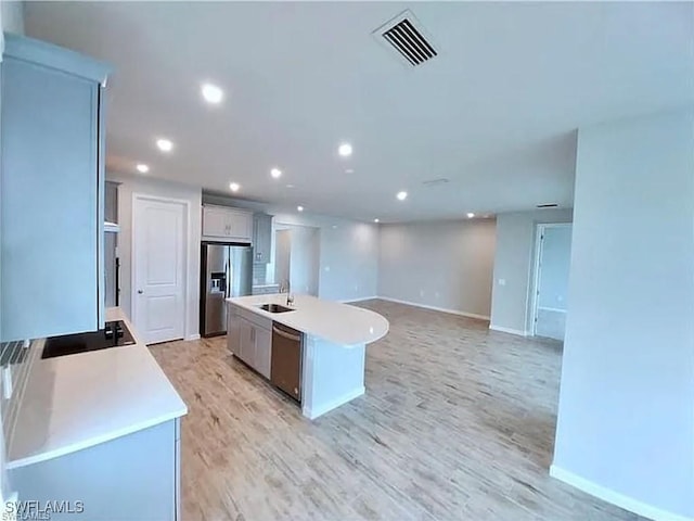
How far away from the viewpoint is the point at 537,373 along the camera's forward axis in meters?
4.41

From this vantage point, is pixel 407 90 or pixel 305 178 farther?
pixel 305 178

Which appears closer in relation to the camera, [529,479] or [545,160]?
[529,479]

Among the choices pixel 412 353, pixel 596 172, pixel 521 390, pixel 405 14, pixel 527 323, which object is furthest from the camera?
pixel 527 323

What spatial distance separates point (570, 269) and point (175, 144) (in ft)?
11.5

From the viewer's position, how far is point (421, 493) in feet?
6.98

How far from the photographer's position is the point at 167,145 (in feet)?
10.0

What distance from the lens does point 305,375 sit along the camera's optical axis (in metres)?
3.06

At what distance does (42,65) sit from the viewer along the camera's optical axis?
1043 mm

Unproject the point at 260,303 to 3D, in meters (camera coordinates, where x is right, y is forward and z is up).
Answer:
(-1.12, 4.14, -0.56)

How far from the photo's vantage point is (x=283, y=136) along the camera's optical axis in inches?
106

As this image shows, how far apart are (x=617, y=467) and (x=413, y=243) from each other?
296 inches

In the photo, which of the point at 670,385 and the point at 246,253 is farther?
the point at 246,253

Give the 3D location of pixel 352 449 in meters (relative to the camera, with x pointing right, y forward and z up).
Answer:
(0.05, 2.56, -1.52)

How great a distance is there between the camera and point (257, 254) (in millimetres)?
6195

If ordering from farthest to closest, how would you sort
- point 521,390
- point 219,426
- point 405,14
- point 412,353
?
1. point 412,353
2. point 521,390
3. point 219,426
4. point 405,14

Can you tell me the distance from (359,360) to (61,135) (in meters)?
3.09

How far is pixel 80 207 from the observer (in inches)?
43.9

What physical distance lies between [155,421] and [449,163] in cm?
318

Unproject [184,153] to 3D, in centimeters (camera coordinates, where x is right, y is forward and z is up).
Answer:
(-167, 329, 110)

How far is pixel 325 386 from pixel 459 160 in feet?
8.54

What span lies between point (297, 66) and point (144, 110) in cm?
132

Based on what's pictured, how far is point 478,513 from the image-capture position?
1.98 m
